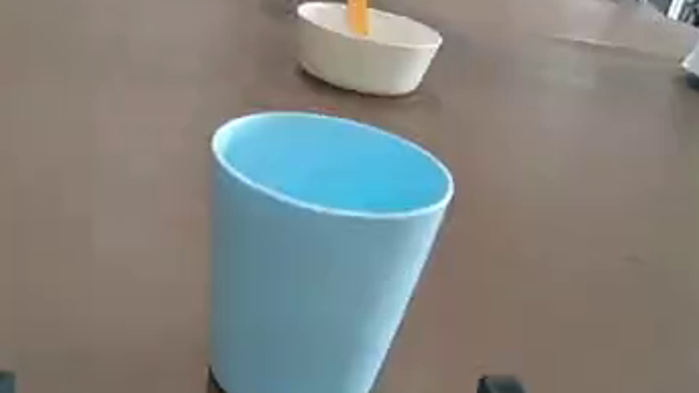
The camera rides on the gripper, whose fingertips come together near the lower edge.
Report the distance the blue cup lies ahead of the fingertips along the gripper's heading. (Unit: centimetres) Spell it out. eight centimetres
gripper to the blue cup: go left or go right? right
